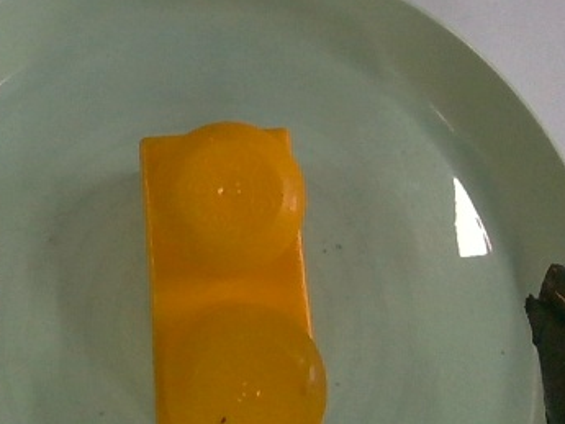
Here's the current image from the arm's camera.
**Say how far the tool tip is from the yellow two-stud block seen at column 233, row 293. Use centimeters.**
Around 0.5cm

